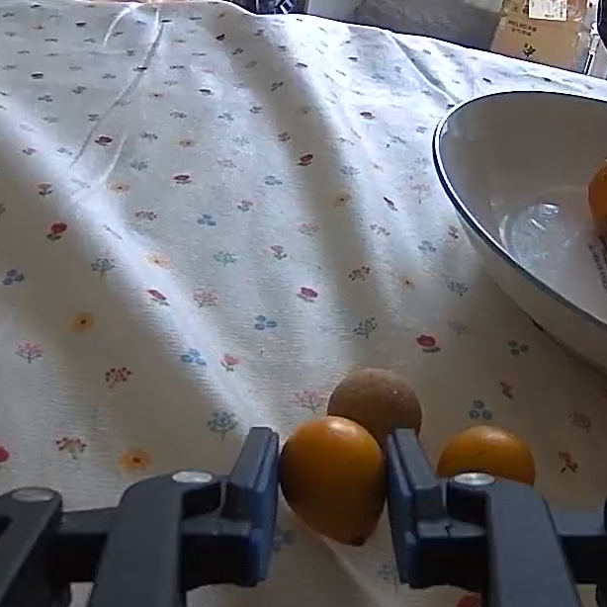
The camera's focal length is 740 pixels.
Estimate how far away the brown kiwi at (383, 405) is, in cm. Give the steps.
Real size ≈ 2.4 cm
Endpoints: (339, 382), (421, 426)
Size in the image = √((421 - 339)² + (426 - 382)²) = 93 px
Distance from the camera = focal length × real size / size in the image = 740 × 2.4 / 93 = 19.1 cm
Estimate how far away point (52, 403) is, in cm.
18.5
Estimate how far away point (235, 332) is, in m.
0.23
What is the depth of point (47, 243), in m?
0.23
